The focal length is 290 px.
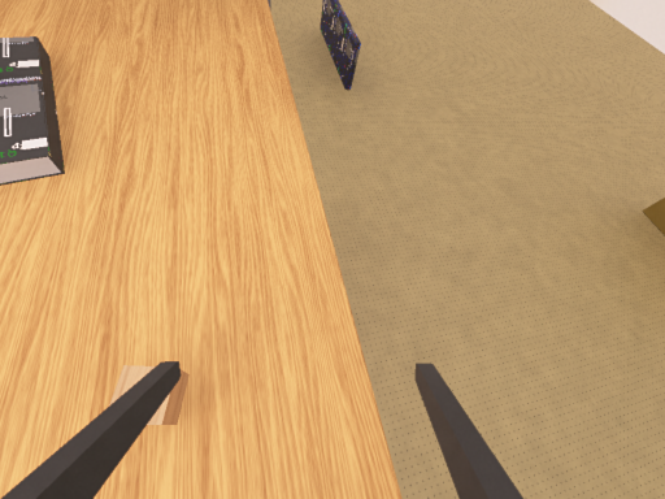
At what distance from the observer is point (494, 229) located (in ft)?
4.18

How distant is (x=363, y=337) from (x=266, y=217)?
2.351ft

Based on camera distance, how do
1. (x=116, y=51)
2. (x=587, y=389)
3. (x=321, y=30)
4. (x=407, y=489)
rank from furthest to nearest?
(x=321, y=30), (x=587, y=389), (x=407, y=489), (x=116, y=51)

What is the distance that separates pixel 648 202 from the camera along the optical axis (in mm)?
1578

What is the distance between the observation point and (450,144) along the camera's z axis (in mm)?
1536

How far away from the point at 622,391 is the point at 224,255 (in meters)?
1.39

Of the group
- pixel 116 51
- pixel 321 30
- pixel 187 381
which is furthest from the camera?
pixel 321 30

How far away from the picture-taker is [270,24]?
0.53 m

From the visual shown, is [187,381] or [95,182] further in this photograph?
[95,182]

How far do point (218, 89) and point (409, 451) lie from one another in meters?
0.94

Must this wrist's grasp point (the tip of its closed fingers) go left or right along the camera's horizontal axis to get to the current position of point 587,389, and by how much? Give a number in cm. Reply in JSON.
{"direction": "right", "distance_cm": 86.6}

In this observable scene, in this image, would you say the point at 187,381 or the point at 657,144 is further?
the point at 657,144

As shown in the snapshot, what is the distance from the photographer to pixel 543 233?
1.32 m

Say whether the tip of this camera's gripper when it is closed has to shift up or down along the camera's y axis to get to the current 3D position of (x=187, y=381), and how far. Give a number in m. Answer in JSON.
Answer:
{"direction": "down", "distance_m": 0.056}

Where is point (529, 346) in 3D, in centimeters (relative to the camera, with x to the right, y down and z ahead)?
(68.7, 33.8, 101.6)

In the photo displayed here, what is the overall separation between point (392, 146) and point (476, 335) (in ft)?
3.11

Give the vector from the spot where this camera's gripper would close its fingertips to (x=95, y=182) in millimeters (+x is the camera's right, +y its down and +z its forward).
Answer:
(-229, -113, 188)

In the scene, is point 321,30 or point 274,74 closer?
point 274,74

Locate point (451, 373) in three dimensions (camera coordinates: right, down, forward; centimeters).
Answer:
(37.6, 39.3, 92.1)

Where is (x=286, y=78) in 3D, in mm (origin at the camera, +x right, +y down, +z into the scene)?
(-71, -263, 448)

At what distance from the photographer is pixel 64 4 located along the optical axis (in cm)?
44.8

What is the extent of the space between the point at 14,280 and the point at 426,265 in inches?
42.37

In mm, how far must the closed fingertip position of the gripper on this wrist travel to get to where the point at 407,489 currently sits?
883

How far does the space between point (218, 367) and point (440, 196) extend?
128.2cm

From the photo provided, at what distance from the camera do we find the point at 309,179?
34.9cm

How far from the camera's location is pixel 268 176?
34.1 centimetres

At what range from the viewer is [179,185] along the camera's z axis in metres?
0.31
